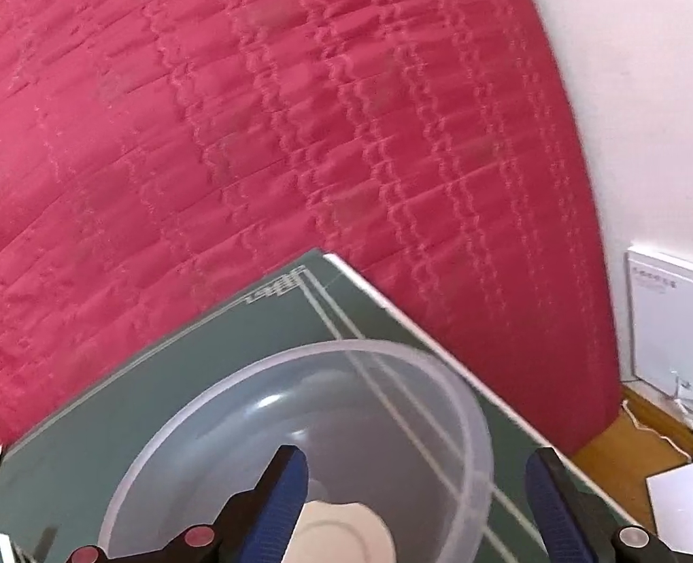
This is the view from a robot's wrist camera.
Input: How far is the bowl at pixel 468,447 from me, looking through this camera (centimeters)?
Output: Looks like 15.0 cm.
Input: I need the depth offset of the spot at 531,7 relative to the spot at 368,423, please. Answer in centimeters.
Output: 33.2 cm more distance.
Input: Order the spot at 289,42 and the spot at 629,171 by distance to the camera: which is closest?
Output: That's the spot at 289,42.
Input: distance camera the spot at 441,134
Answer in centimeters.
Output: Depth: 58.7 cm.
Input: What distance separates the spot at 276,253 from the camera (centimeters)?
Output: That's 57.6 cm.
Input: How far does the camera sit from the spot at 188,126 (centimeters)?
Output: The depth is 50.5 cm.
